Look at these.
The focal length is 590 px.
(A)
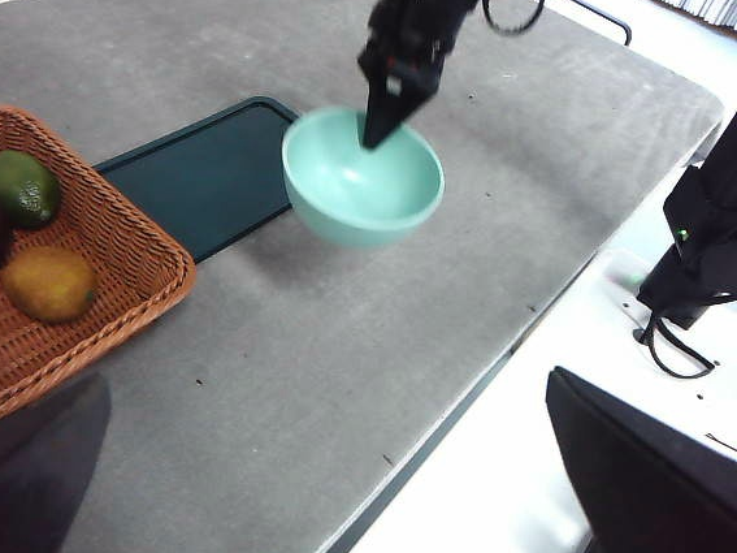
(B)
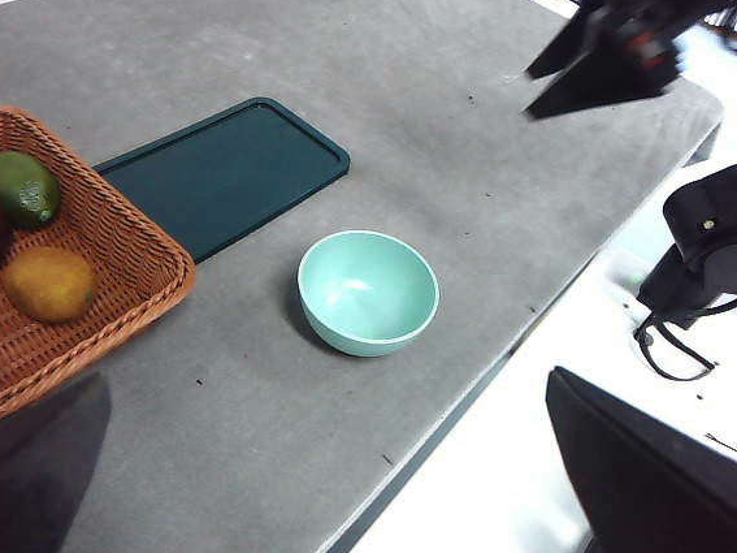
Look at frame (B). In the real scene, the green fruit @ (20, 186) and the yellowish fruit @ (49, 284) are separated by 109 mm, point to point.
